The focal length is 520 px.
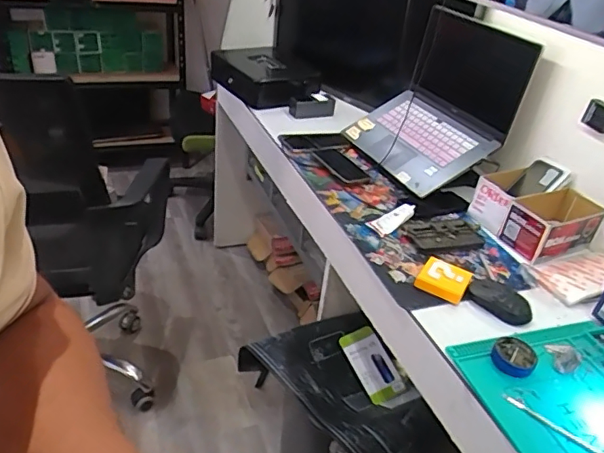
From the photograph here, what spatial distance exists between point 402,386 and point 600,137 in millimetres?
637

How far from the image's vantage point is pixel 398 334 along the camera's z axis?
89.0 cm

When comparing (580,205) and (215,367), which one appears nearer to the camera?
(580,205)

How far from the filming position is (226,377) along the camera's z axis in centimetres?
166.2

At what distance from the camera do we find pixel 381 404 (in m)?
1.099

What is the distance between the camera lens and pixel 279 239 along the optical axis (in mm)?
1980

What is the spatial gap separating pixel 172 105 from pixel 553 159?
1.716 metres

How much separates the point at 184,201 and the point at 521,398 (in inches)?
71.26

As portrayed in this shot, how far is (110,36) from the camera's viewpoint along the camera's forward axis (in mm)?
2104

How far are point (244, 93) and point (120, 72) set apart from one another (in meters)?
1.066

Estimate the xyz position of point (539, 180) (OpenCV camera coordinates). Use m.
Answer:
(0.492, -0.095, 1.074)

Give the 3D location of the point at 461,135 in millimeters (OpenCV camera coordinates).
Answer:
(353, -200, 1148)

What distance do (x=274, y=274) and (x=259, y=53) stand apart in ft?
2.699

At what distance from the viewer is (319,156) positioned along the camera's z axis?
1.230 m

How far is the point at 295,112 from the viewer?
1440 mm

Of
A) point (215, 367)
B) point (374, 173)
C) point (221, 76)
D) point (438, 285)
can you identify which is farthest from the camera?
point (215, 367)

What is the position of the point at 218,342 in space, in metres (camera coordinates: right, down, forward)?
(-0.275, 0.382, 1.717)

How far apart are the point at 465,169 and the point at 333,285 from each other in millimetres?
393

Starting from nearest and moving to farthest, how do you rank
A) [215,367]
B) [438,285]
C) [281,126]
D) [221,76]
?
[438,285], [281,126], [221,76], [215,367]

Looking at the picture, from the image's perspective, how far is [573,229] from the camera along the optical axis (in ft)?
3.165

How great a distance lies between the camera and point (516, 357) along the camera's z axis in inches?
29.38

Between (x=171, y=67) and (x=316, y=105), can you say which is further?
(x=171, y=67)

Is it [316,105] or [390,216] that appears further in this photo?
[316,105]
